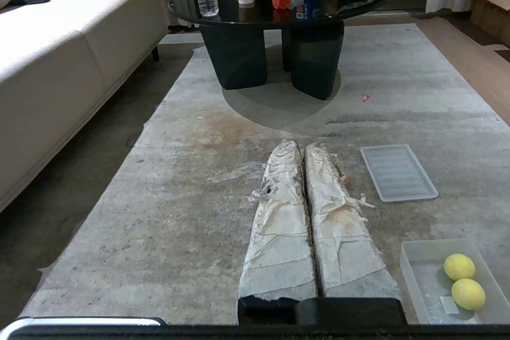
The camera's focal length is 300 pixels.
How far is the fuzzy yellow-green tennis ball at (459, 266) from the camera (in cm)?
69.3
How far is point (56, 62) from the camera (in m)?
1.001
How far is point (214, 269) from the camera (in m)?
0.824
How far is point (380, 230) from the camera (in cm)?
88.0
